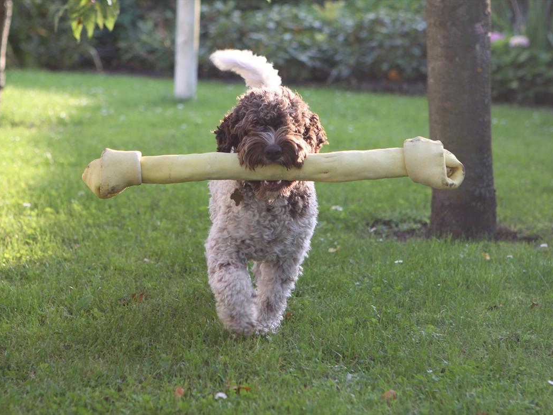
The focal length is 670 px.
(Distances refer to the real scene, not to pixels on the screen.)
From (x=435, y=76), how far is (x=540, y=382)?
3.27 metres

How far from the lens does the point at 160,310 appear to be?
4.54 metres

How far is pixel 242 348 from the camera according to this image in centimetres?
398

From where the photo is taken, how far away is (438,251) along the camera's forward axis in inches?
224

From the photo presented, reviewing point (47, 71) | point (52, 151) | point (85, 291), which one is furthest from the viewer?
point (47, 71)

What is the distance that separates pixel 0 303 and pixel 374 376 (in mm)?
2492

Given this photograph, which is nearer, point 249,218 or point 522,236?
point 249,218

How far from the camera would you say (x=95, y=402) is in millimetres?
3334

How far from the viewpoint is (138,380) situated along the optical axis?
360 centimetres

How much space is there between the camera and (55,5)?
18.7 m

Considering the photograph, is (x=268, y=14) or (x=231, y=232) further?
(x=268, y=14)

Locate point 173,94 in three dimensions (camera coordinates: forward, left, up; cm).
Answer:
(1505, 232, 253)

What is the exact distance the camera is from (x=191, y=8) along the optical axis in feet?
44.2

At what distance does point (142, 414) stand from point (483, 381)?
71.4 inches

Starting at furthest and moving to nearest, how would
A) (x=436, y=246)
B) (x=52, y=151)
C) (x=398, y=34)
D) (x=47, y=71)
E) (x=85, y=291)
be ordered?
(x=47, y=71), (x=398, y=34), (x=52, y=151), (x=436, y=246), (x=85, y=291)

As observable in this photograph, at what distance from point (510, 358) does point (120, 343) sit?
2.30 metres

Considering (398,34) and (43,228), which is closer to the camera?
(43,228)

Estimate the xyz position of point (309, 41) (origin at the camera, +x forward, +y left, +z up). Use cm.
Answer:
(1752, -86, 434)

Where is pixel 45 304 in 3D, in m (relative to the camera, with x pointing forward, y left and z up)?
(4.47, 1.53, -0.65)

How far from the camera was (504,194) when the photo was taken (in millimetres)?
7891

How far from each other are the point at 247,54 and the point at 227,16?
1493cm

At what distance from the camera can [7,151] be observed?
28.7 feet

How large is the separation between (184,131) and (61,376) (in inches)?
290
